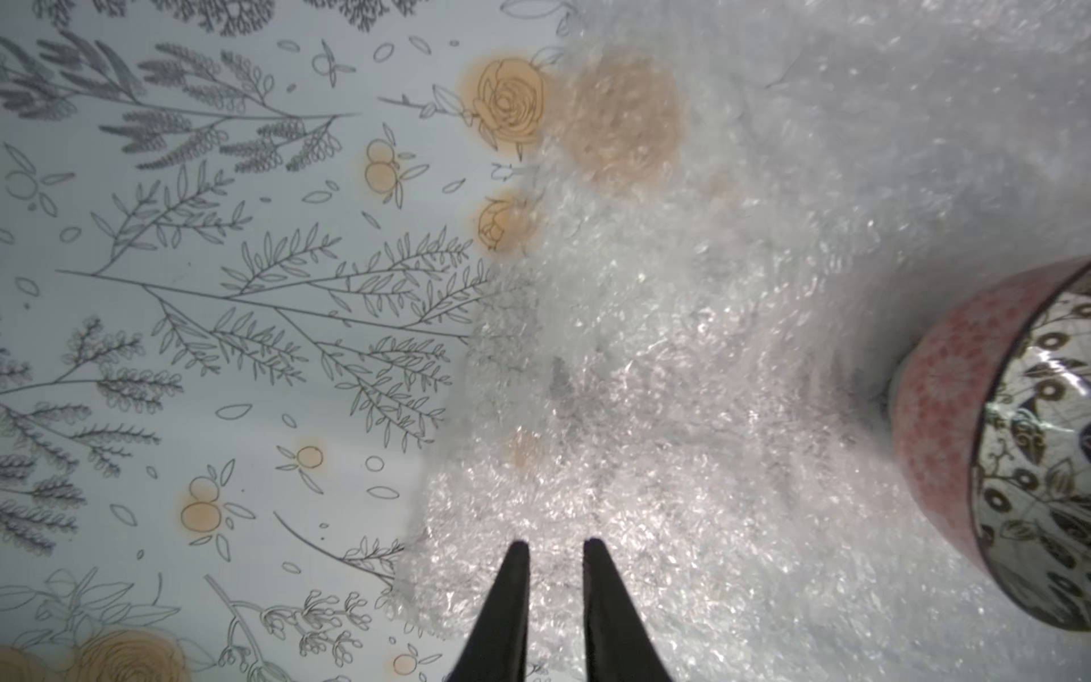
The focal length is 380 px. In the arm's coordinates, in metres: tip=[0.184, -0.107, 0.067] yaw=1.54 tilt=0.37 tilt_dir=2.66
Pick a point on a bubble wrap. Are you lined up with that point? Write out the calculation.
Bubble wrap: pixel (706, 316)
Spot straight below the gripper: (527, 456)
Offset right in the image ≈ 0.072 m
Offset up in the image ≈ 0.050 m
Image right, in the arm's axes = (cos(yaw), sin(yaw)) = (cos(1.54), sin(1.54)) = (0.031, 1.000)
Image up, in the arm's axes = (-sin(yaw), cos(yaw)) = (-1.000, 0.031)
Move = offset right · image right + offset up · image up = 0.072 · (0.031, 1.000) + 0.050 · (-1.000, 0.031) = (-0.048, 0.074) m
Goal = tip + move = (0.184, -0.107) + (-0.048, 0.074) = (0.136, -0.033) m
Distance to move = √((-0.048)² + 0.074²) = 0.088 m
Lined up (within 0.02 m)? 0.088 ≥ 0.02, so no
